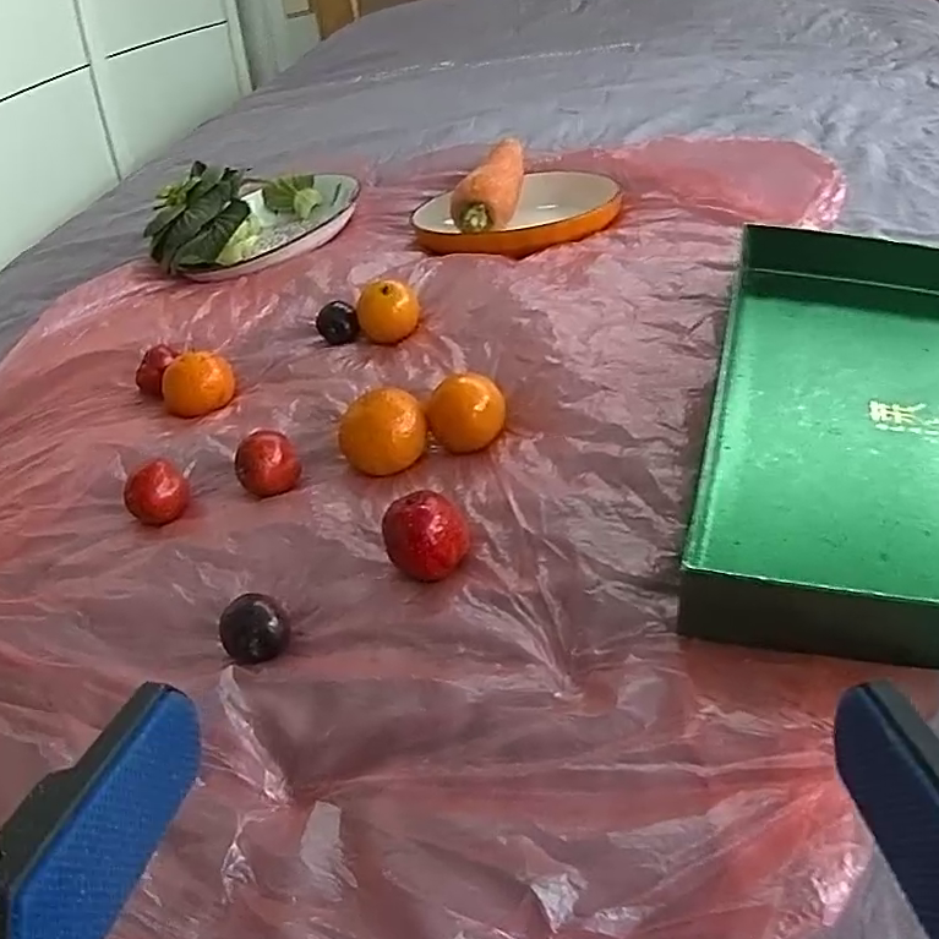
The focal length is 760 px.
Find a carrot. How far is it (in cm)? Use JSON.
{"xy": [489, 196], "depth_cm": 54.4}
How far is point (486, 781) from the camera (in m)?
0.218
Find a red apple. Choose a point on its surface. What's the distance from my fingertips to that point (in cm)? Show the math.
Where the fingertips would meet: at (524, 674), depth ≈ 12.9 cm
Red apple: at (427, 538), depth ≈ 28.9 cm
Ahead = object depth - fingertip depth = 28.9 - 12.9 = 16.0 cm
Right of the fingertips ≈ -3.6 cm
Down from the fingertips ≈ -0.9 cm
Straight-line distance = √(ahead² + right² + down²) = √(16.0² + (-3.6)² + (-0.9)²) = 16.4 cm
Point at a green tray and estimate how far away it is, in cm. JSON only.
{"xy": [938, 478], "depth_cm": 30.2}
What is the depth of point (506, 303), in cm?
43.2
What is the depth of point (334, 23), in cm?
167.9
